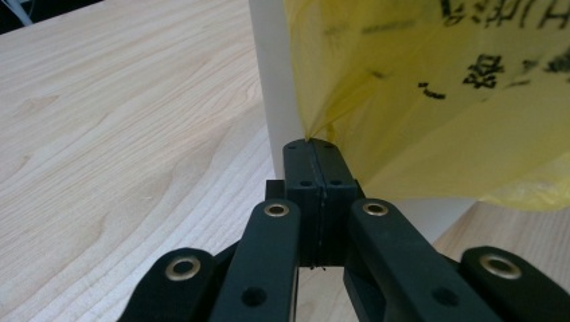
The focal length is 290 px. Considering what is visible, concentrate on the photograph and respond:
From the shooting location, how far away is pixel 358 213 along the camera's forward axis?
7.6 centimetres

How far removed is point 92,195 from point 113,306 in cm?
8.1

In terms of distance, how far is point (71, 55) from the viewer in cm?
31.7

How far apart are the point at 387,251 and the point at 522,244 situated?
15.9 cm

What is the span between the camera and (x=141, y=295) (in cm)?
5.2

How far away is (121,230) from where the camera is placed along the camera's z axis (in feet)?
0.594

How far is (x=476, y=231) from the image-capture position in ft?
0.568

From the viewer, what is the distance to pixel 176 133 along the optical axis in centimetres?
23.4

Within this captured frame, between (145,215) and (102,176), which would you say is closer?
(145,215)

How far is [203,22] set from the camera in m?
0.361

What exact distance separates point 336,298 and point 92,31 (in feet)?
1.323

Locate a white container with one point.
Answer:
[272, 81]

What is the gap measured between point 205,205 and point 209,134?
0.215 ft

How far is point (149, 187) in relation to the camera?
20.1 cm

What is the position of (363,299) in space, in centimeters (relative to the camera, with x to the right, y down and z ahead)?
(2.0, 3.5, 7.3)

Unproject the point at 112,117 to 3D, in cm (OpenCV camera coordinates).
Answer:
(-14.8, -3.8, 24.9)

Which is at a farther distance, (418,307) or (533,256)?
(533,256)

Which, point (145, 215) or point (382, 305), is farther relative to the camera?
point (145, 215)
